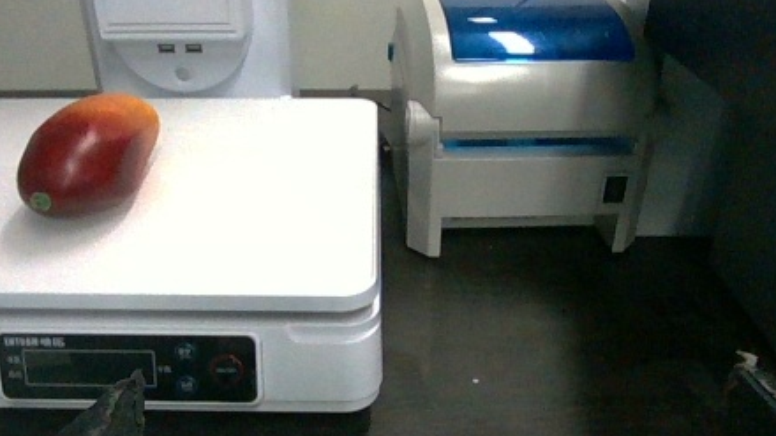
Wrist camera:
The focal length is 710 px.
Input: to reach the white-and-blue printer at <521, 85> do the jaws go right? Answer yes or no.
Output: yes
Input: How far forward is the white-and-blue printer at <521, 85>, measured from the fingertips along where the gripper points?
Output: approximately 38.8 centimetres
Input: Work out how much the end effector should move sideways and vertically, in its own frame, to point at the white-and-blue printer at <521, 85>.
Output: right by 9.3 centimetres; down by 8.0 centimetres
